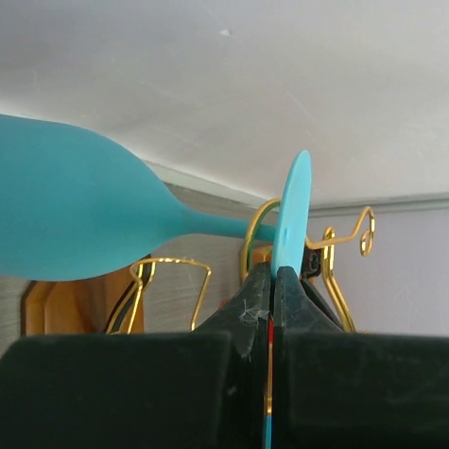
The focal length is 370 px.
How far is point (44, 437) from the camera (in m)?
0.029
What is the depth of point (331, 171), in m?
0.586
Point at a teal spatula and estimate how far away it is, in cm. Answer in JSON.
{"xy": [58, 222], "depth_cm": 14.3}
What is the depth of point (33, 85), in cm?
27.8
